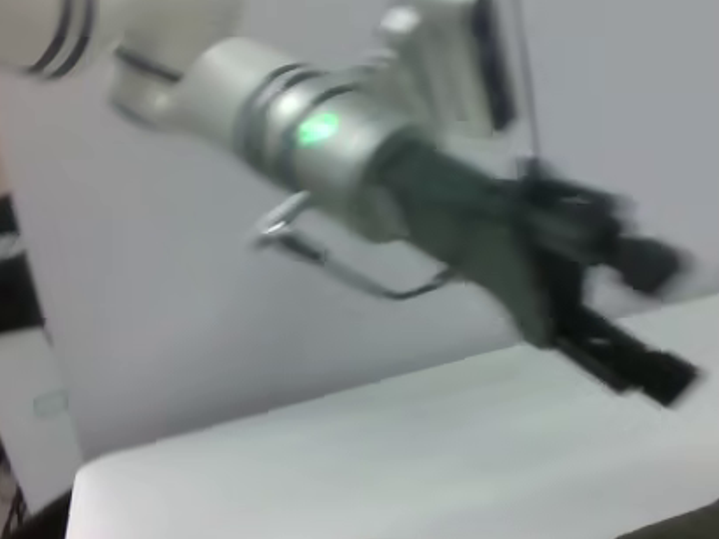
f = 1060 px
i need the depth for point x=327, y=387
I need it in meters. 0.850 m
i need the depth for point x=372, y=53
I need it in meters. 0.813 m
i need the depth for point x=153, y=481
I need it in meters. 0.710 m
i need the depth for point x=709, y=429
I need it in meters. 0.590 m
